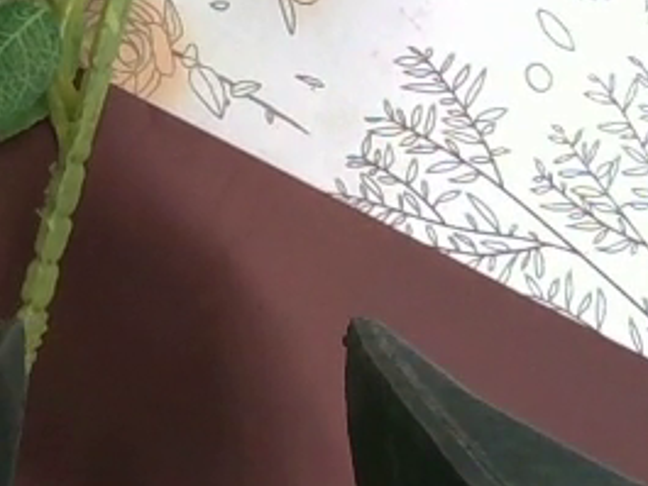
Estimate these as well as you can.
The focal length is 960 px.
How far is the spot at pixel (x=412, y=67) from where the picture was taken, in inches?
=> 8.3 inches.
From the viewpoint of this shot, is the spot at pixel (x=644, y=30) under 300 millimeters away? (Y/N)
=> Y.
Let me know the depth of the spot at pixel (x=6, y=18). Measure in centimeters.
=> 15.5 centimeters.
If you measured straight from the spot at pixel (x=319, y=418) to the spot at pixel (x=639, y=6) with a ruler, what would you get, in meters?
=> 0.115 meters.
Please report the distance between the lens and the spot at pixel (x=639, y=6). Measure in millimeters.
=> 222 millimeters.
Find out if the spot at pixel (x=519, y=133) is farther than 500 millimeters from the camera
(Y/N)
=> N.
